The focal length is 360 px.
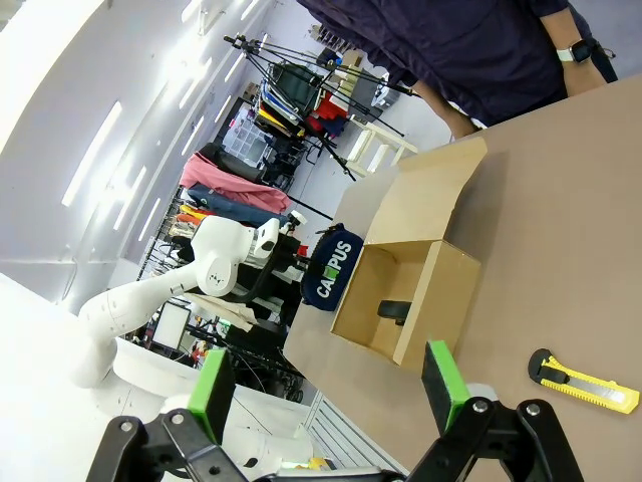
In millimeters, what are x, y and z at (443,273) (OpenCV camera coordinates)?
(166, 34, 478)

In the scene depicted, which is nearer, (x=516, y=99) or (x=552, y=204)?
(x=552, y=204)

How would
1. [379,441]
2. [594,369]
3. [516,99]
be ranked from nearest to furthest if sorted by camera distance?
[594,369], [379,441], [516,99]

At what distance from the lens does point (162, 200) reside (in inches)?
219.02

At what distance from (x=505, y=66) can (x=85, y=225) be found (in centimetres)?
413.5

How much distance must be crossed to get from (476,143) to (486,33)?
21.6cm

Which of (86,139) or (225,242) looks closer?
(225,242)

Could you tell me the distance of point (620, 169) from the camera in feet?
1.060

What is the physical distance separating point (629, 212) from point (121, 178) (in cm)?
476.6

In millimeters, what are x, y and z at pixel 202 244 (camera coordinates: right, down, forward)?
(-265, -9, 777)

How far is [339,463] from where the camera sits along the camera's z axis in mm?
803

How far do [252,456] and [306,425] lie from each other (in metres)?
0.244

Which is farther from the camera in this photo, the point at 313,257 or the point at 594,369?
the point at 313,257

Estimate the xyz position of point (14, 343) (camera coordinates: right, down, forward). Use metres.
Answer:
(-1.566, 0.485, 1.332)

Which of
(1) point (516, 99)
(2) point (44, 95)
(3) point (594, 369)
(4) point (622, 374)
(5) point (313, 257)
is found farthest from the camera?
(2) point (44, 95)

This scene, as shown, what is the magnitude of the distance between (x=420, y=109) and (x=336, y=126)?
1561 mm

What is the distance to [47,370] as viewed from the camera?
1360mm

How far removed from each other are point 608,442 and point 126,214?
5.864m

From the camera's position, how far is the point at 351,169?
274.9cm

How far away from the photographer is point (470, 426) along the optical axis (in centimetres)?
9.8

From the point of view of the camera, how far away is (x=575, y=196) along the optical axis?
0.382 meters

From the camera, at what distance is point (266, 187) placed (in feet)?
7.245

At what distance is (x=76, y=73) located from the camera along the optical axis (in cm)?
187.6
